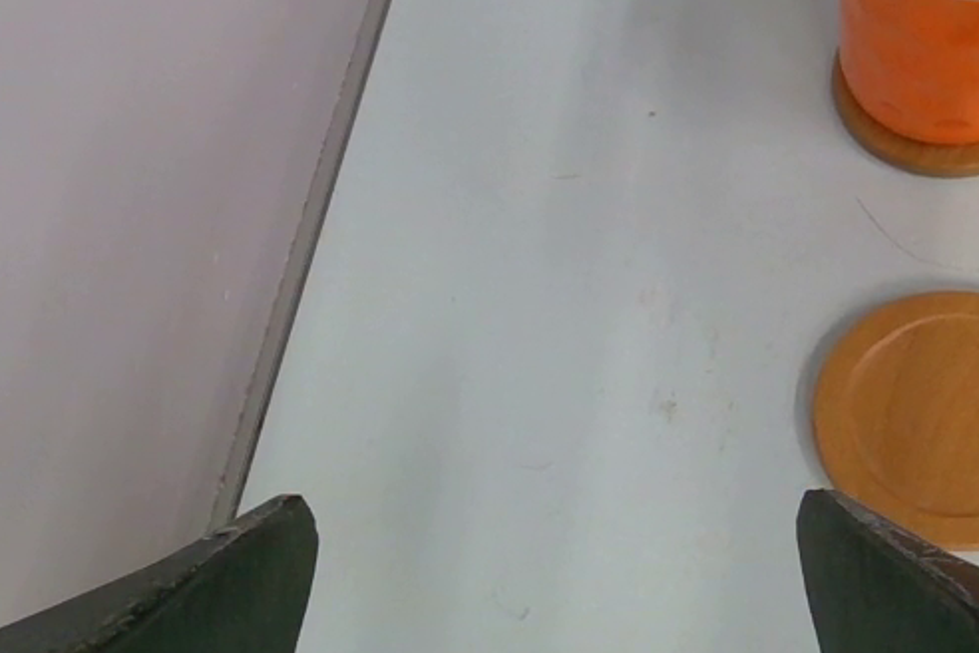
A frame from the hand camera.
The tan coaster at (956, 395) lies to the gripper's right.
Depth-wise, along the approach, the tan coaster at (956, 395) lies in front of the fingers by 11 cm.
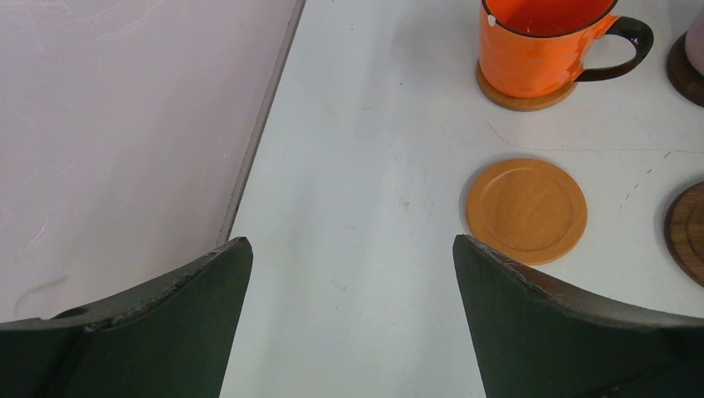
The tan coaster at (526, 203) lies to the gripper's right.
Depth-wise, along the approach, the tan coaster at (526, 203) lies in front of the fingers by 10 cm.
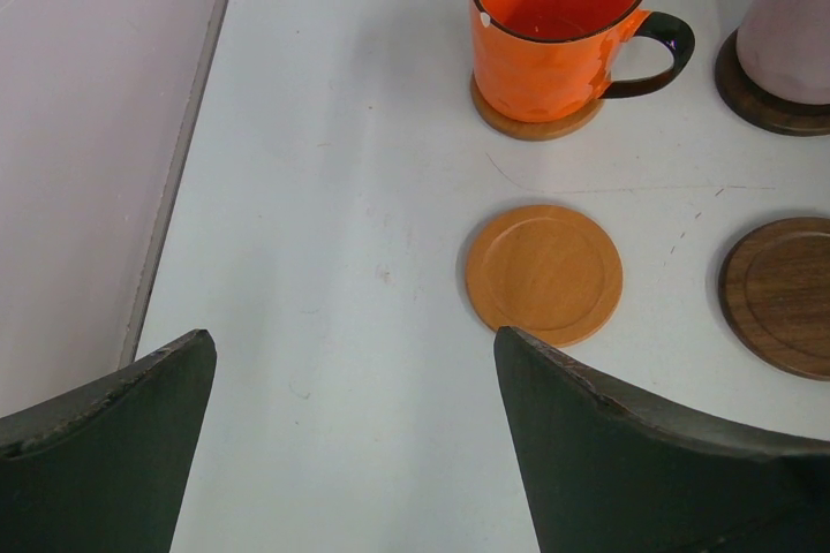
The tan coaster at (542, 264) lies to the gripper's right.
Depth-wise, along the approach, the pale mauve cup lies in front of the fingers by 18 cm.
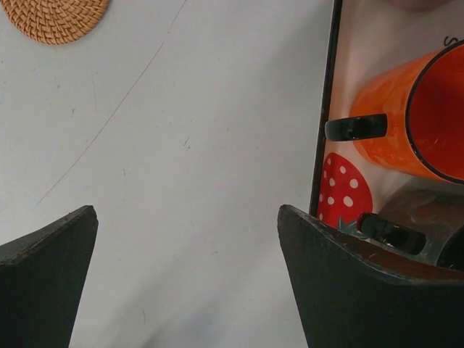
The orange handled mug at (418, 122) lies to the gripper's right.
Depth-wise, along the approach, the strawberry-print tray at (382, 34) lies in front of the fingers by 17 cm.
